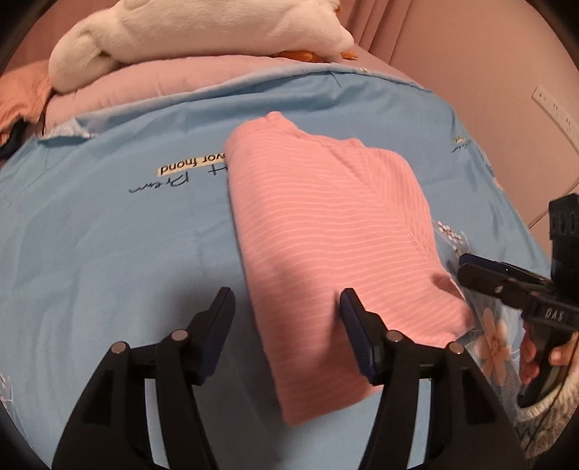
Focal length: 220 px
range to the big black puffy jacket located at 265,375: no big black puffy jacket in this image
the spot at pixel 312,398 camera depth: 0.090 m
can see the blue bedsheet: yes
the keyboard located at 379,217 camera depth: not in this picture
